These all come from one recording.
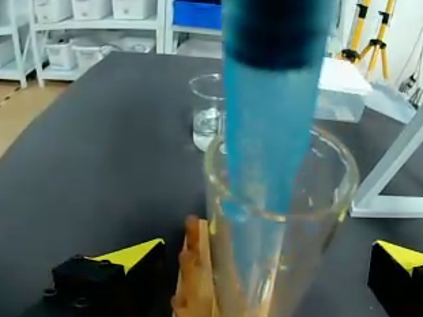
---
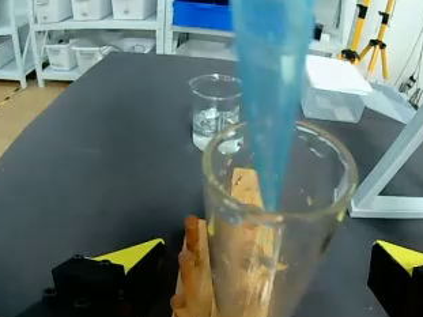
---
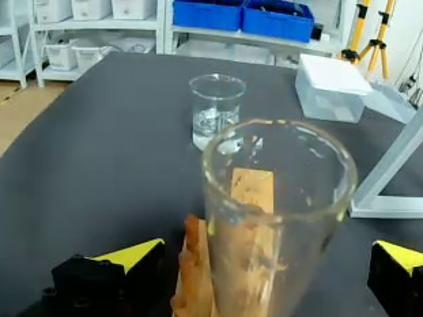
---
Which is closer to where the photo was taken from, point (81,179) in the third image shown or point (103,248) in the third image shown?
The nearer one is point (103,248) in the third image shown.
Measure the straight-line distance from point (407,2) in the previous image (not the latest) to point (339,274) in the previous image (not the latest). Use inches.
About 94.7 inches.
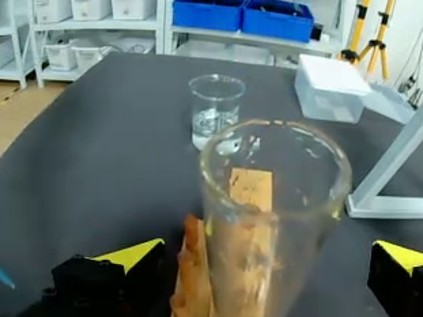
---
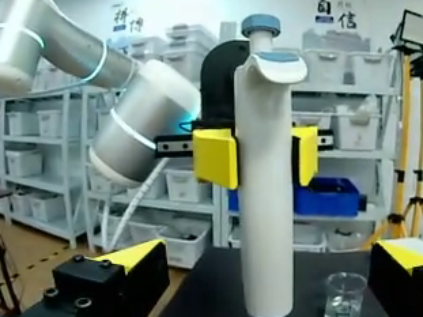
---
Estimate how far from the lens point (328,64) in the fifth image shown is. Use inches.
About 65.5 inches.
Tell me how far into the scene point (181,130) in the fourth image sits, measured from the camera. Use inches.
Estimated at 15.9 inches.
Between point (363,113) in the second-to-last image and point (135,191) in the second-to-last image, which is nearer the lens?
Point (135,191) in the second-to-last image sits closer.
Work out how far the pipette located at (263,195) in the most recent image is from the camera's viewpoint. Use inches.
Estimated at 4.6 inches.
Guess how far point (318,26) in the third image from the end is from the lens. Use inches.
Approximately 61.7 inches.
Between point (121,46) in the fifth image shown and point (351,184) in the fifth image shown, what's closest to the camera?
Point (351,184) in the fifth image shown, it seems.
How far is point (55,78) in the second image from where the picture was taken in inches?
The camera is 80.6 inches from point (55,78) in the second image.
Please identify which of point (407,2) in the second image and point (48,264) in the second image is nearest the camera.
It's point (48,264) in the second image.
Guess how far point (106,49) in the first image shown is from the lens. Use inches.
72.0 inches.
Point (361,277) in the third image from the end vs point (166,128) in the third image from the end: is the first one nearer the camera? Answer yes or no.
yes
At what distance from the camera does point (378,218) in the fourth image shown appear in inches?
About 11.0 inches.
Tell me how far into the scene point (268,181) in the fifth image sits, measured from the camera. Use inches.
Depth: 4.6 inches.
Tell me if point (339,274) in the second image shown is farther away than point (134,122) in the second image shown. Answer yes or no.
no
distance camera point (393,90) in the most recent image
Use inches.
Maybe 59.1 inches.
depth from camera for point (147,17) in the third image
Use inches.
It's roughly 69.0 inches from the lens.
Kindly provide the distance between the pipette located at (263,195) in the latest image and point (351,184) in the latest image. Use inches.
approx 80.4 inches
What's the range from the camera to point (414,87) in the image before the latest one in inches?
Roughly 80.4 inches from the viewpoint.
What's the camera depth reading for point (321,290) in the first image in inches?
Around 8.7 inches.
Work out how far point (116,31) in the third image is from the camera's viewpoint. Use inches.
Estimated at 78.8 inches.
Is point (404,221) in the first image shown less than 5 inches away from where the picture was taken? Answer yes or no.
no
